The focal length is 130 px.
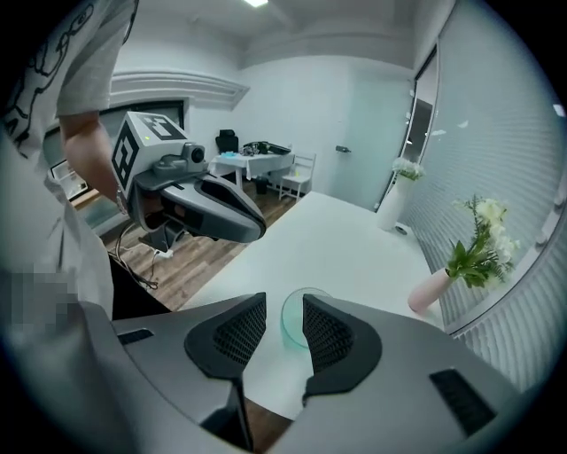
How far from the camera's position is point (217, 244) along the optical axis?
1.327 metres

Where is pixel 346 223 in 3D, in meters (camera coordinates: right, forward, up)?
(0.252, 0.509, 0.021)

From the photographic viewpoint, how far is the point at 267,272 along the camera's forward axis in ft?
0.992

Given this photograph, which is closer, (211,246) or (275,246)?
(275,246)

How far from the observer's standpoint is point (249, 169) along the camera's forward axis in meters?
1.418

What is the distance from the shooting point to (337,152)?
176.1 cm

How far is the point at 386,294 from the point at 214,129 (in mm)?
3248

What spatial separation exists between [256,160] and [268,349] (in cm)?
163.8

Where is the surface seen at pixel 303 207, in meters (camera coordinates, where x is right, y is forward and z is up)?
(0.083, 0.571, 0.092)

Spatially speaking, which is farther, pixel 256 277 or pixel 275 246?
pixel 275 246

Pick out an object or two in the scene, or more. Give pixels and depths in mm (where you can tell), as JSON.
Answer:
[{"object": "cup", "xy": [300, 318]}, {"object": "tall white vase", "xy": [390, 207], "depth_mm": 453}]

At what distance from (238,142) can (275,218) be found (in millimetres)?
2016

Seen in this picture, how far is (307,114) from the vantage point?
65.36 inches

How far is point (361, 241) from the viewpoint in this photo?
427 mm

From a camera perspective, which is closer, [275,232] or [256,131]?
[275,232]

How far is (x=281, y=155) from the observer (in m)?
1.812

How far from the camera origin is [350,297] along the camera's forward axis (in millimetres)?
265

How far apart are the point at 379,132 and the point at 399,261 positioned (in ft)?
6.213
